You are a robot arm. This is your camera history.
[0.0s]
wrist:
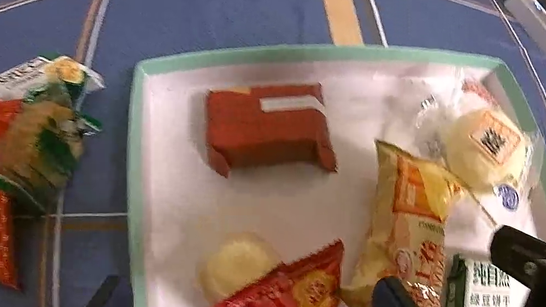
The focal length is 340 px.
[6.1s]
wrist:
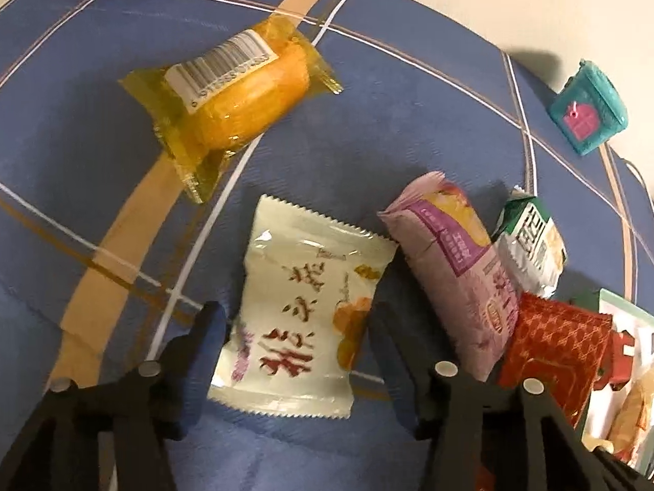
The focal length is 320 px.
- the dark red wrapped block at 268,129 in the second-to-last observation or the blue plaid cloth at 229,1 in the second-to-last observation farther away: the blue plaid cloth
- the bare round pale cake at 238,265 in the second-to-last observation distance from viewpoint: 5.8 inches
